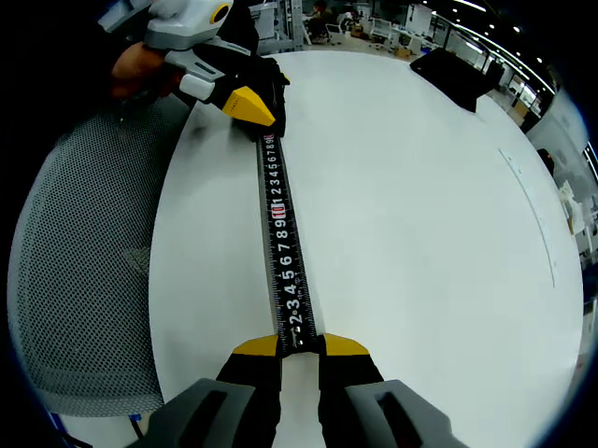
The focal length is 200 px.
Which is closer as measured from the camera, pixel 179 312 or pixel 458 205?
pixel 179 312

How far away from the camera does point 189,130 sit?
0.23 m

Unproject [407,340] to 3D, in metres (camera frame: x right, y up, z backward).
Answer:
(0.082, -0.080, -0.121)

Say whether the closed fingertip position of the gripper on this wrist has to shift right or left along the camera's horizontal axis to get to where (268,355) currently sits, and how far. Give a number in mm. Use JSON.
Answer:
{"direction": "left", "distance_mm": 19}

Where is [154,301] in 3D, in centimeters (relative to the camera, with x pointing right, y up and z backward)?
(-13.4, -5.9, -13.7)

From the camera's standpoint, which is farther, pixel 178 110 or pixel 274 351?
pixel 178 110

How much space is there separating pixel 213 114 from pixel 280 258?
260 mm

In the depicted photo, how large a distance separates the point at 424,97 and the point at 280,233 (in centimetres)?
39.5

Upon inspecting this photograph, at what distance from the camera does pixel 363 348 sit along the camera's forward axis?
0.08 metres

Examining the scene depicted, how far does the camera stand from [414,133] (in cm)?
20.8

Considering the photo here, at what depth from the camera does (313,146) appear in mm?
195

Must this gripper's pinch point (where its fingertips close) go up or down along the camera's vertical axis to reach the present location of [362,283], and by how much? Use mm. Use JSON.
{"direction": "up", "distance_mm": 27}

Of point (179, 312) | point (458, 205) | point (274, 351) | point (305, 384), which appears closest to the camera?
point (274, 351)

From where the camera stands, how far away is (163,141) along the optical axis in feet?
0.72

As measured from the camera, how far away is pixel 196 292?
141mm

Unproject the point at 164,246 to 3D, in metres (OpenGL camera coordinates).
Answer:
(-0.131, -0.010, -0.157)

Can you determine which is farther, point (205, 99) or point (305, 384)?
point (205, 99)

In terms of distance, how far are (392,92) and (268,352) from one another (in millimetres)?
398

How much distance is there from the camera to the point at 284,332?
109 millimetres

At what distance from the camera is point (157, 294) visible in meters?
0.14

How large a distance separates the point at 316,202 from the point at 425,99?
0.34m

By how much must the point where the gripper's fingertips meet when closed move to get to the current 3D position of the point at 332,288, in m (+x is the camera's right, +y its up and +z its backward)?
(0.018, 0.023, -0.014)

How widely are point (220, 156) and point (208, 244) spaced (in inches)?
4.16

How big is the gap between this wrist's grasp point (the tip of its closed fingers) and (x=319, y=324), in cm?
1.0

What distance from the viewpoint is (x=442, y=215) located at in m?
0.16

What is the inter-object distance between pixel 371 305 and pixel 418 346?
2.20 inches

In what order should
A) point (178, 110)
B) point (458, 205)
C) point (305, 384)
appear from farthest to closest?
point (178, 110) → point (458, 205) → point (305, 384)
